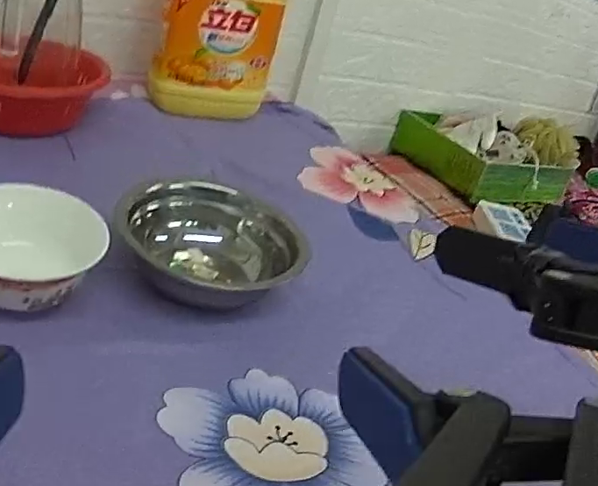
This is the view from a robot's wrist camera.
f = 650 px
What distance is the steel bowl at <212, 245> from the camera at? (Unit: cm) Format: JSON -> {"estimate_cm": 52}
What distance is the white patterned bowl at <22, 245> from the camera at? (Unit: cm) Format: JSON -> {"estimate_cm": 44}
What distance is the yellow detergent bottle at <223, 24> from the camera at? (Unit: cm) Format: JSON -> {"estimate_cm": 72}
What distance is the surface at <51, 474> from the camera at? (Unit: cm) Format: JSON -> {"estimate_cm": 31}
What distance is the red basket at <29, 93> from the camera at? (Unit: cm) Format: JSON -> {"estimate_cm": 56}
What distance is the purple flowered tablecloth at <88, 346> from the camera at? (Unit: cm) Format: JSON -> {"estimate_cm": 40}
